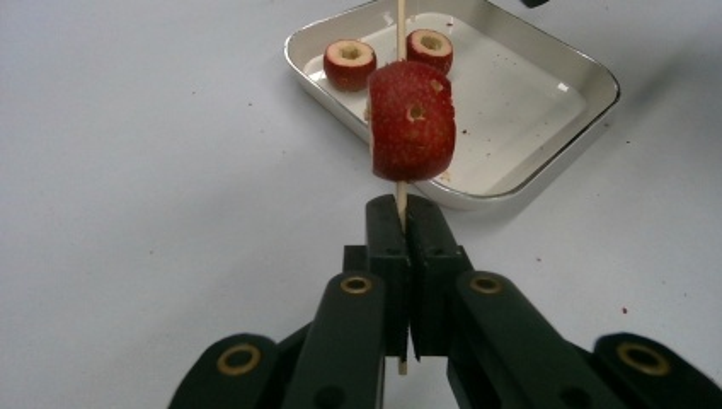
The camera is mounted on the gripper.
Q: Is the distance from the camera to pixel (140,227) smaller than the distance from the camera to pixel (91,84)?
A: Yes.
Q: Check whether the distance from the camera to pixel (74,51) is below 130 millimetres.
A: No.
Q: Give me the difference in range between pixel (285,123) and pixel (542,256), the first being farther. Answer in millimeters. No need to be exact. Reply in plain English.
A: Approximately 33 millimetres.
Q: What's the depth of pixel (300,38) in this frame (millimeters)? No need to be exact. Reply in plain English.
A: 209 millimetres or so.
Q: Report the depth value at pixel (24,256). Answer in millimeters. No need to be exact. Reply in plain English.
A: The camera is 140 millimetres from pixel (24,256).
